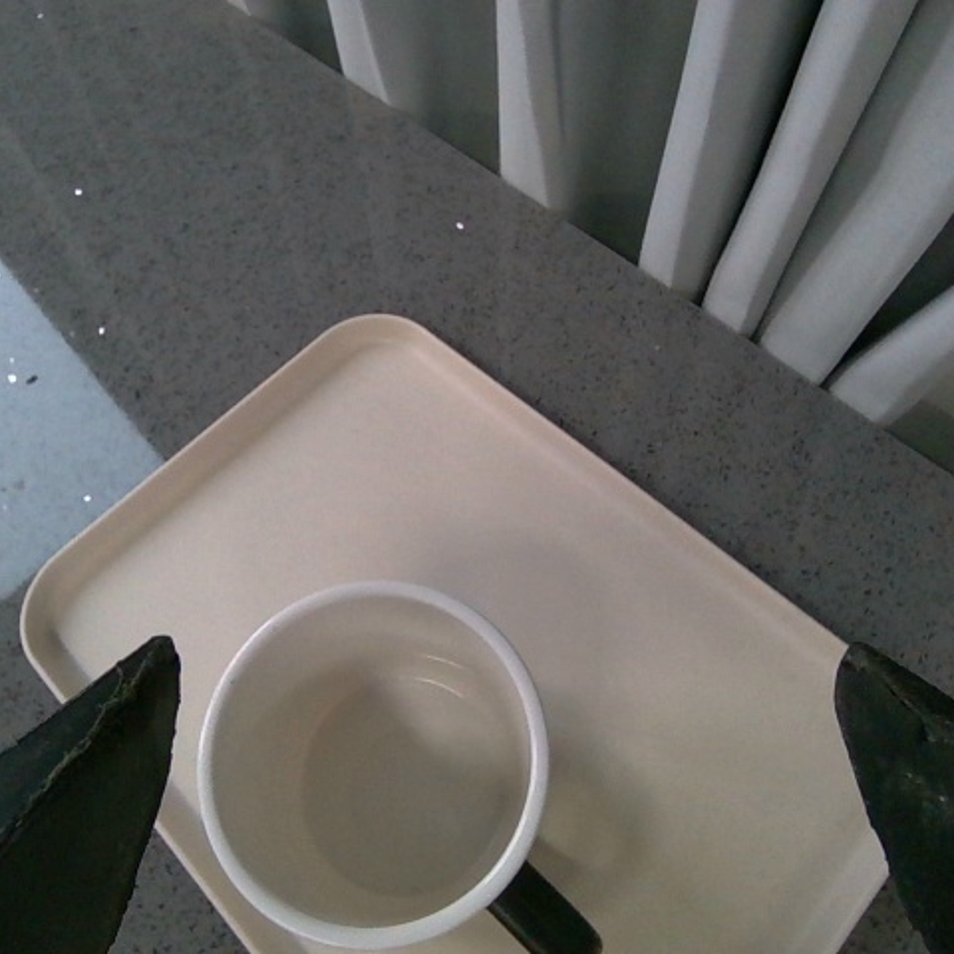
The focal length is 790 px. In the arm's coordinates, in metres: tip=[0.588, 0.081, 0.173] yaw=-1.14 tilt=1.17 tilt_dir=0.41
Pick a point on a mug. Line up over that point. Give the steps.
Mug: pixel (374, 756)
Where the gripper would land: (437, 906)
Error right in the picture: about -0.024 m
Error up in the picture: about 0.053 m
Picture right, in the arm's axes = (cos(yaw), sin(yaw)) = (cos(-1.14), sin(-1.14)) = (0.418, -0.909)
Picture up, in the arm's axes = (-sin(yaw), cos(yaw)) = (0.909, 0.418)
Move = error right * picture right + error up * picture up = -0.024 * (0.418, -0.909) + 0.053 * (0.909, 0.418) = (0.038, 0.044) m
Goal = tip + move = (0.588, 0.081) + (0.038, 0.044) = (0.626, 0.125) m
Length of the move = sqrt(0.038^2 + 0.044^2) = 0.058 m
Lined up to begin with (within 0.02 m)? 0.058 >= 0.02, so no
